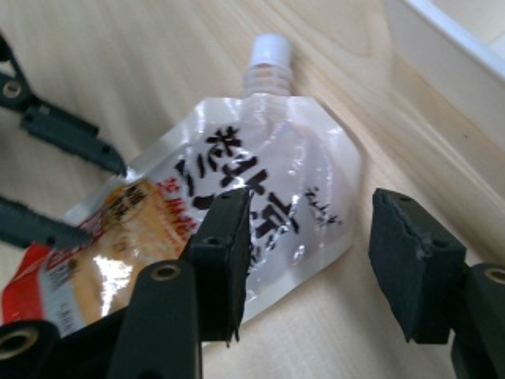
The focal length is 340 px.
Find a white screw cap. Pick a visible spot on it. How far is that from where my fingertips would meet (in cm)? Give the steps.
Where the fingertips would meet: pixel (304, 209), depth ≈ 11.2 cm
White screw cap: pixel (272, 49), depth ≈ 14.4 cm
Forward = object depth − fingertip depth = 14.4 − 11.2 = 3.2 cm
Right of the fingertips ≈ -1.1 cm
Down from the fingertips ≈ -6.5 cm
Straight-line distance = √(forward² + right² + down²) = √(3.2² + (-1.1)² + (-6.5)²) = 7.3 cm
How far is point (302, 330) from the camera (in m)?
0.126
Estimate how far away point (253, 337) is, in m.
0.132
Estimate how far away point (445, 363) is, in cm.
10.6
